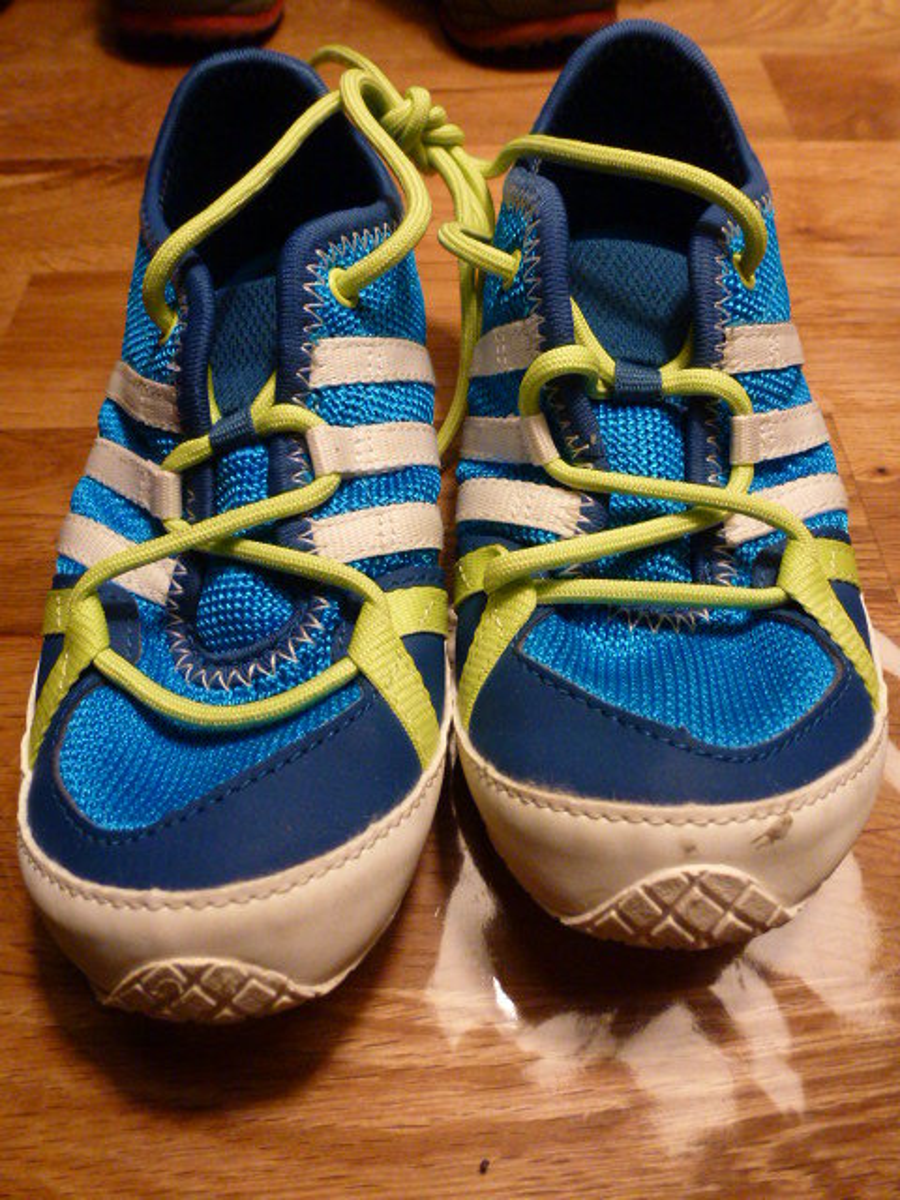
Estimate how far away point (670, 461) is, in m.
0.164
